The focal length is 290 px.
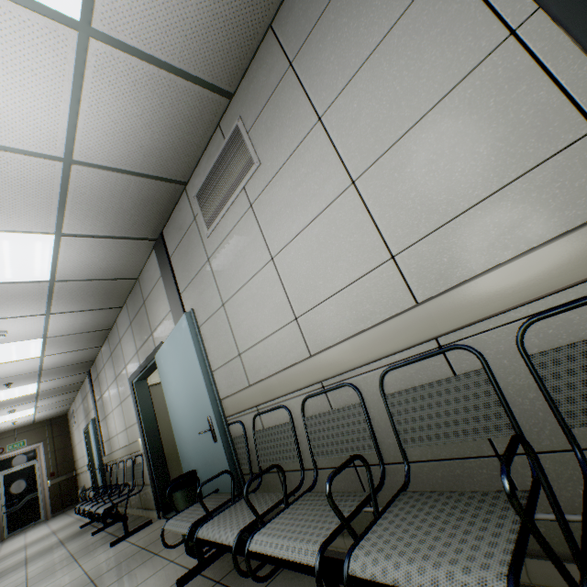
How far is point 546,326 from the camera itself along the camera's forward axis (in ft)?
3.61

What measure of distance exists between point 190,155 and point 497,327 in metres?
2.73

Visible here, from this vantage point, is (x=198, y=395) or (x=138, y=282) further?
(x=138, y=282)

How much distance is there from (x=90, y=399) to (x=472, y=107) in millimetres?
9780

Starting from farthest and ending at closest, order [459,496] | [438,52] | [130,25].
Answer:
[130,25], [438,52], [459,496]

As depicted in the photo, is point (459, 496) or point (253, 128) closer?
point (459, 496)

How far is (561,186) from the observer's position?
3.42 feet

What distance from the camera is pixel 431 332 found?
4.45 feet

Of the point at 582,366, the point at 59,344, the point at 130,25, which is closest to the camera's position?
the point at 582,366

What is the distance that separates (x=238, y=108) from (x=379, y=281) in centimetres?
183

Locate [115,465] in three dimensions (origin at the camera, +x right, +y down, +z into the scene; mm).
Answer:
(-3863, 3724, 6355)

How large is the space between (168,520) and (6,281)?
315 cm

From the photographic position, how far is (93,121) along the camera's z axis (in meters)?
2.13

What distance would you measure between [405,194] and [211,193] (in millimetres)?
1858

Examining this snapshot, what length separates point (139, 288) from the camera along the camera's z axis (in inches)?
171

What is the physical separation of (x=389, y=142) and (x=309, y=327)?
116 centimetres

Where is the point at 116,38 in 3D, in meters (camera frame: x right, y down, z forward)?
(-1.06, -1.53, 1.76)

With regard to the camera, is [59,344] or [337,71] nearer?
[337,71]

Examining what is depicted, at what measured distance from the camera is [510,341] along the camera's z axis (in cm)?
118

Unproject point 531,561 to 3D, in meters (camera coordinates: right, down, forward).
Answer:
(0.95, 1.07, 1.17)

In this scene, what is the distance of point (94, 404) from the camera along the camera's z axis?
7402mm

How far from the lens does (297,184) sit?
195 centimetres

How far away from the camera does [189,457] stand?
3.20m
